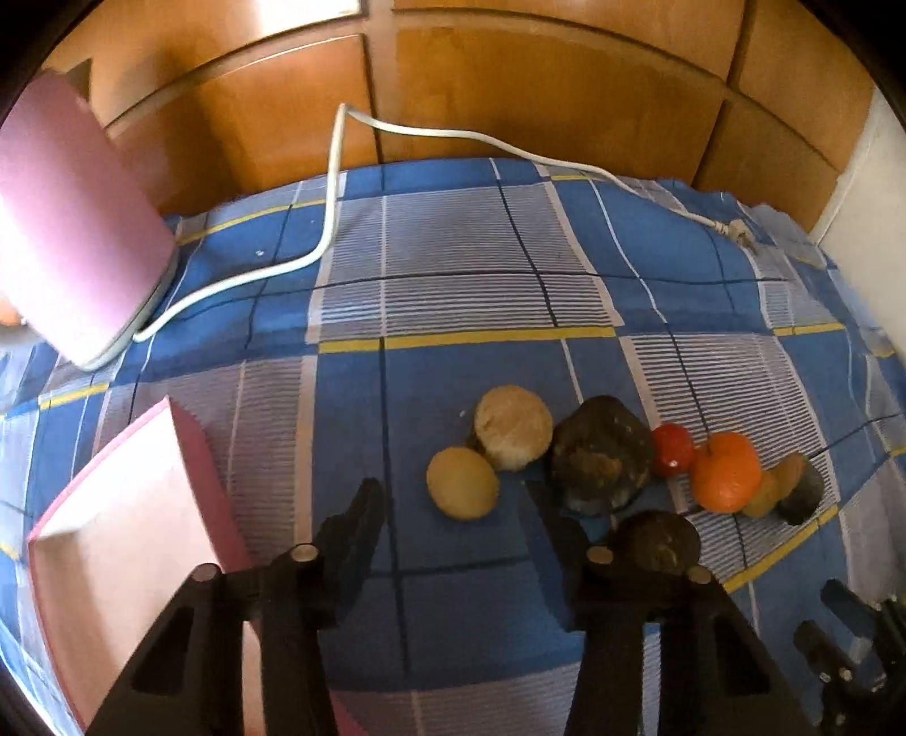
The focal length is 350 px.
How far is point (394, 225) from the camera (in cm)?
22.2
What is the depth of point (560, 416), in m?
0.16
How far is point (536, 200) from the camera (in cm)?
23.7
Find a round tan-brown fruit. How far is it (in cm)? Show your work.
Pixel: (464, 484)
Edge pixels: (445, 449), (479, 517)
Span in the image = √((479 − 445)² + (517 − 449)²) = 76 px
Physical span ≈ 2.9 cm
Distance = focal length × physical span ÷ span in the image = 350 × 2.9 ÷ 76 = 13.4 cm
